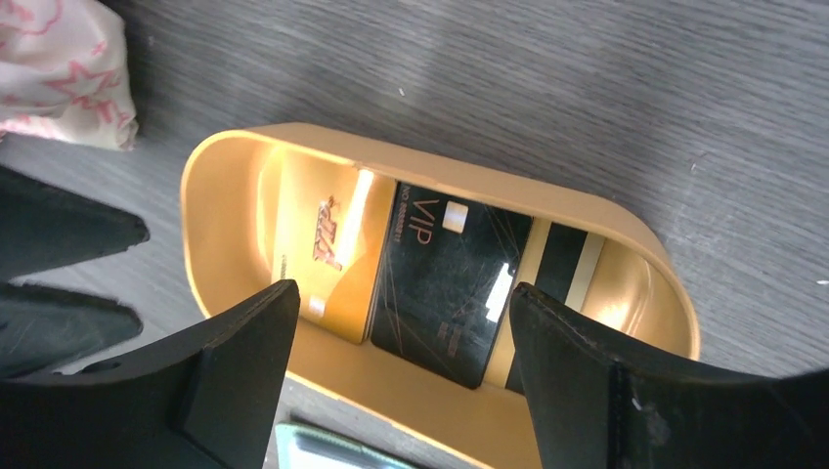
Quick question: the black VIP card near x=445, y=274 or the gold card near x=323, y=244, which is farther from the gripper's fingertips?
The gold card.

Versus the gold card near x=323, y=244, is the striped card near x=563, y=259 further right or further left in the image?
Right.

